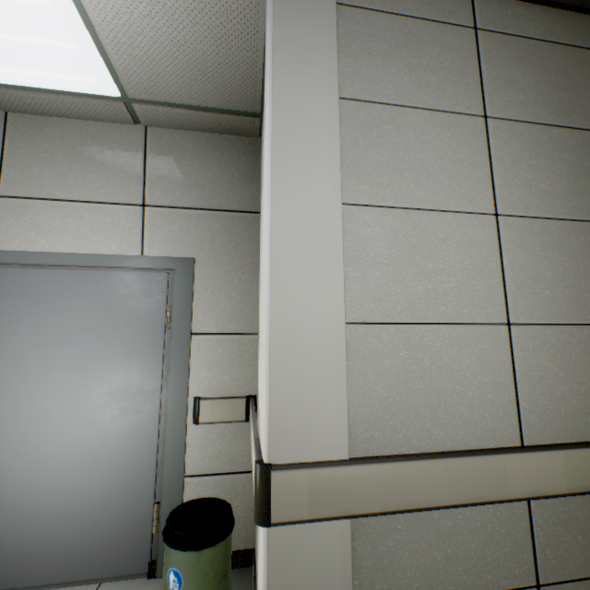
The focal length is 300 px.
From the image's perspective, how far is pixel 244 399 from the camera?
2170 mm

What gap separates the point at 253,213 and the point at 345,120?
131cm

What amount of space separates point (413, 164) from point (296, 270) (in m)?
0.73

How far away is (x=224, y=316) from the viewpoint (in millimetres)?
2295

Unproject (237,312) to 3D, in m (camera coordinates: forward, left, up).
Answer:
(2.31, 0.45, -0.14)

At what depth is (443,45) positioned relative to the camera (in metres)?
1.42

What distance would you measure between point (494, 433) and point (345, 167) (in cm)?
123

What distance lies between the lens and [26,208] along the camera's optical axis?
218 cm

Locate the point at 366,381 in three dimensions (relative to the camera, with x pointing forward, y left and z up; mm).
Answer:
(1115, -270, -326)

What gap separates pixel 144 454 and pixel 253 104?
264cm

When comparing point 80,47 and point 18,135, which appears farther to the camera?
point 18,135

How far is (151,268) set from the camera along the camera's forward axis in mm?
2240

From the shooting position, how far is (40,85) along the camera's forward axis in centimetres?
203

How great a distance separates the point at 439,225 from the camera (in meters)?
1.27

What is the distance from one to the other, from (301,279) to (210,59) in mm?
1691

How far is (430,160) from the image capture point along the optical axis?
1309 mm

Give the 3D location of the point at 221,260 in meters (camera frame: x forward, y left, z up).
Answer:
(2.36, 0.59, 0.28)

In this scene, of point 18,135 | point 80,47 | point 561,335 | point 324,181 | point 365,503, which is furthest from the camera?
point 18,135

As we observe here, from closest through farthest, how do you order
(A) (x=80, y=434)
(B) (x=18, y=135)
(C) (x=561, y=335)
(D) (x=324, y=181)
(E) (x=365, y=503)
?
(E) (x=365, y=503)
(D) (x=324, y=181)
(C) (x=561, y=335)
(A) (x=80, y=434)
(B) (x=18, y=135)

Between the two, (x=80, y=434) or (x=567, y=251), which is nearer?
(x=567, y=251)

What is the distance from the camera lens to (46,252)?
2139 millimetres

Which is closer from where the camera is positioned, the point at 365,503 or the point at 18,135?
the point at 365,503

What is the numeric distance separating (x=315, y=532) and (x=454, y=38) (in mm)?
2205
